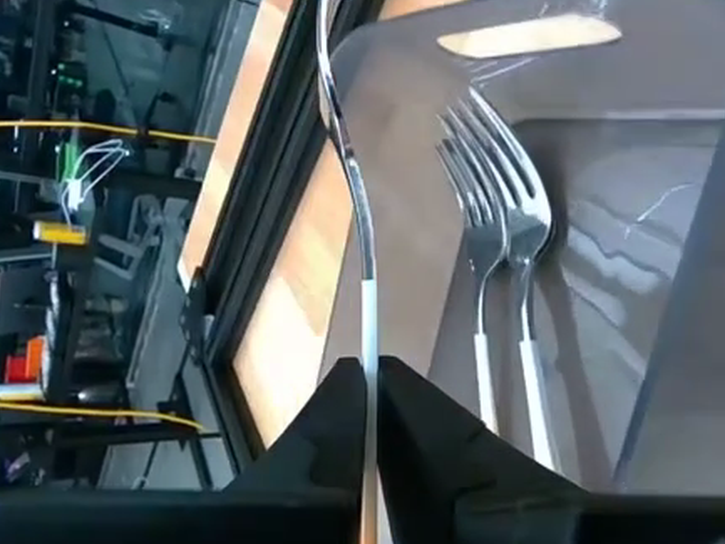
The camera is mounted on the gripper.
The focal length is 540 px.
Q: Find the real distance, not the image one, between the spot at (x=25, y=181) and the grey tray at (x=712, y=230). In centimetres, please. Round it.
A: Best guess: 348 centimetres.
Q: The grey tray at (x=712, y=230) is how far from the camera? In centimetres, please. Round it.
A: About 17 centimetres.
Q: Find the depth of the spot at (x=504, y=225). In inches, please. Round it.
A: Somewhere near 8 inches.
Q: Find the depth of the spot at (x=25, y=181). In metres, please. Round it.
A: About 2.95 metres.
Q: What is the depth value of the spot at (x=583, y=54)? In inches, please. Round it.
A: It's roughly 8 inches from the lens.
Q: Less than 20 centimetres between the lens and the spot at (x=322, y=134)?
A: no
